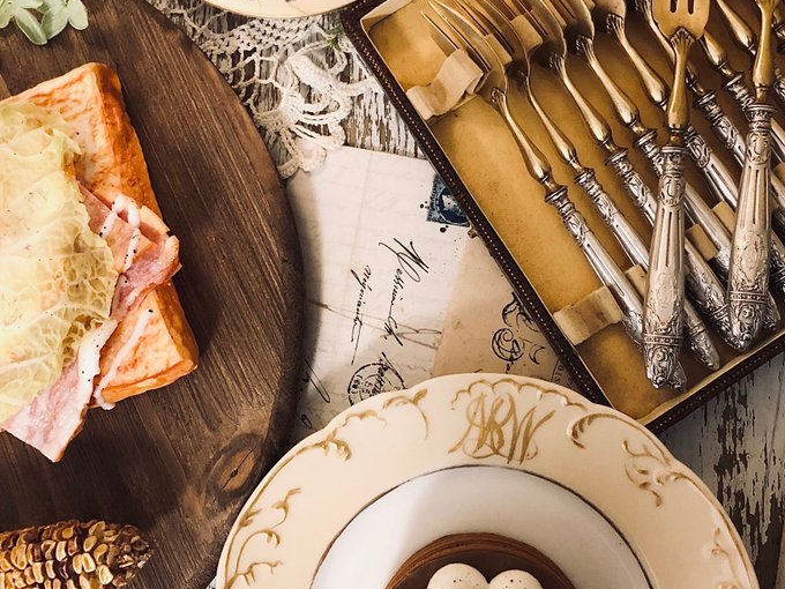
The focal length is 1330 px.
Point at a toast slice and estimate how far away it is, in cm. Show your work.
Pixel: (125, 172)
Endpoints: (83, 66), (159, 387)
Apparent span = √((159 − 83)² + (387 − 66)²) = 330 px
Physical span ≈ 13.5 cm
Depth = focal length × physical span / apparent span = 1330 × 13.5 / 330 = 54.4 cm
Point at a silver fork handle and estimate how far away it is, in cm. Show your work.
Pixel: (752, 232)
Endpoints: (745, 341), (761, 105)
Apparent span = √((761 − 745)² + (341 − 105)²) = 237 px
Physical span ≈ 8.9 cm
Depth = focal length × physical span / apparent span = 1330 × 8.9 / 237 = 49.9 cm
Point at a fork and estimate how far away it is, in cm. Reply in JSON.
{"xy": [671, 185], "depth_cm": 51.2}
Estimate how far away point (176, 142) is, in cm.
56.0
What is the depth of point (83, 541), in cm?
51.8
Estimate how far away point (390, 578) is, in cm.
51.4
